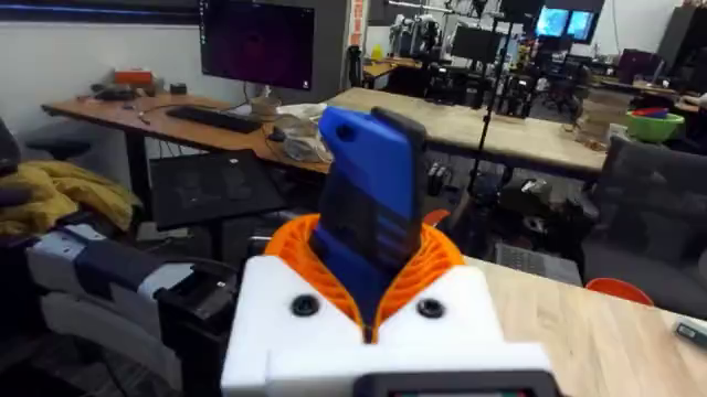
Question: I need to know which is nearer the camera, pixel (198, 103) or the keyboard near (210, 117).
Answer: The keyboard near (210, 117).

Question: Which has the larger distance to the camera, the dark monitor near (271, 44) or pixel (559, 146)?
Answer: Pixel (559, 146).

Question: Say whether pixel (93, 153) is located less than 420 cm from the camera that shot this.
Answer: Yes.

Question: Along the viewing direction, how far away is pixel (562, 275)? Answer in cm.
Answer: 107 cm.

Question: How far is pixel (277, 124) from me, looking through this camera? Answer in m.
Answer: 1.40 m.

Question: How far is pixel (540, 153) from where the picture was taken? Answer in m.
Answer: 1.95 m.

